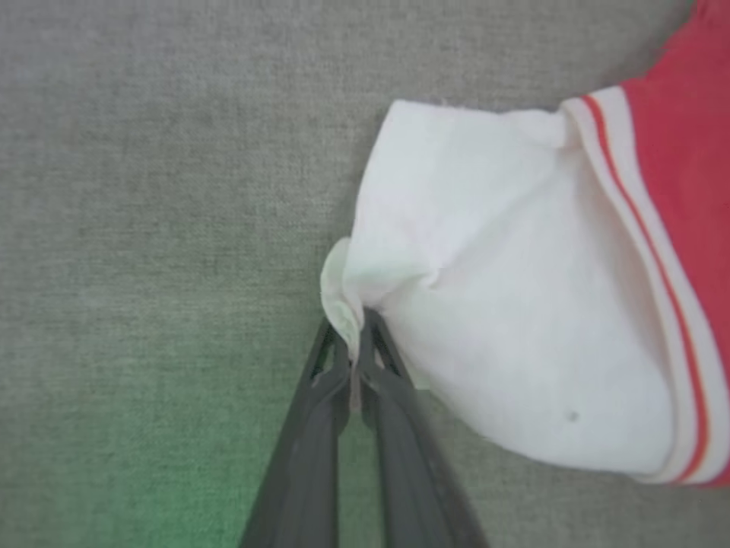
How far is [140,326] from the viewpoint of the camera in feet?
0.31

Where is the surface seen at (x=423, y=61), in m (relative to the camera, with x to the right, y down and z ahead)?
(0.018, -0.065, 0.112)

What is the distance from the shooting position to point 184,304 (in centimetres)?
9.6

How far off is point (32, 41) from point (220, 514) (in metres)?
0.15

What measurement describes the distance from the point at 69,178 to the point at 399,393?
4.04 inches

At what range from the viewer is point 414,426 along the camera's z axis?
0.217ft

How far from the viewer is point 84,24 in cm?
10.4

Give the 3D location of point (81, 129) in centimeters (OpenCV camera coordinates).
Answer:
(-8.0, -4.0, 9.9)

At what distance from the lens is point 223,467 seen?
9.4cm

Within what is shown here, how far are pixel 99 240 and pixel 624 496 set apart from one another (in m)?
0.16

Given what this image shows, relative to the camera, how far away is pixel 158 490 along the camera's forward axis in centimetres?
9.1

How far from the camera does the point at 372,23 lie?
11.2 cm

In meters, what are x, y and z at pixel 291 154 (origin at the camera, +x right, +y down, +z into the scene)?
(-0.021, -0.034, 0.103)

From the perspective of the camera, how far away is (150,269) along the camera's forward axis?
0.313 feet

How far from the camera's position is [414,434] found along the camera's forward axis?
65 millimetres

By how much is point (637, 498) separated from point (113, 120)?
18.2 cm
